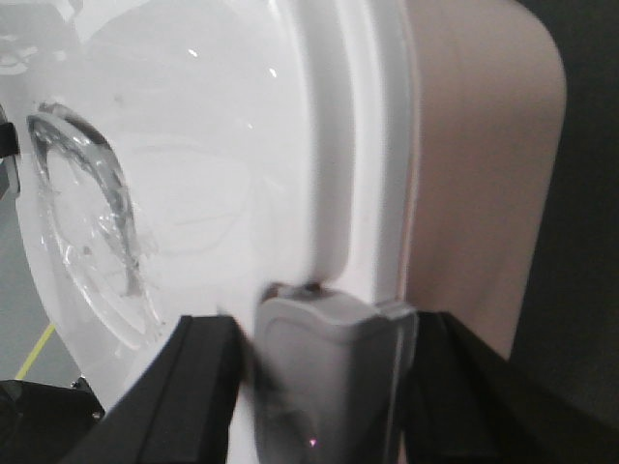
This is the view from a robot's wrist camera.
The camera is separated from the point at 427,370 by 9 cm.
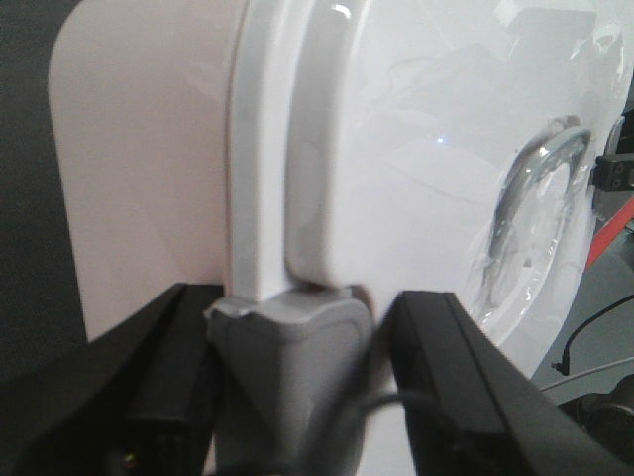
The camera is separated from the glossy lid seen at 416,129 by 11 cm.
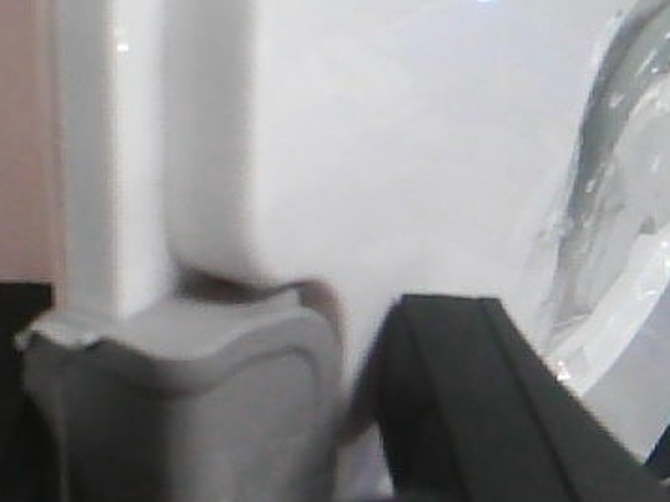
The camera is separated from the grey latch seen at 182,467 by 9 cm.
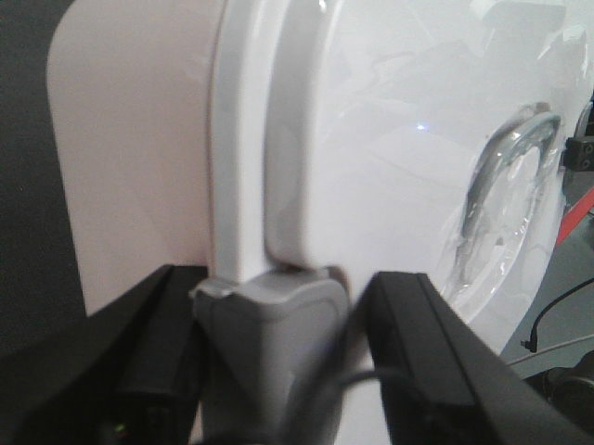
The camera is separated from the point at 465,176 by 16 cm.
